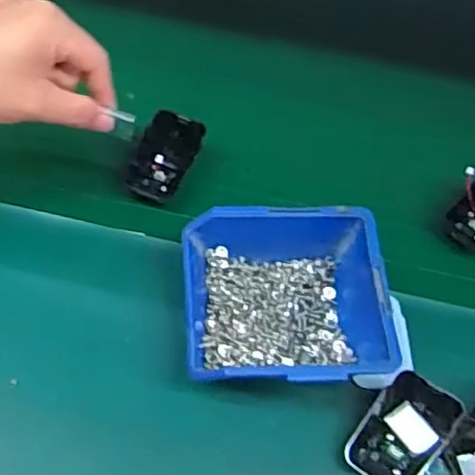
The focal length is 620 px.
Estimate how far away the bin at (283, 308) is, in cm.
40.6
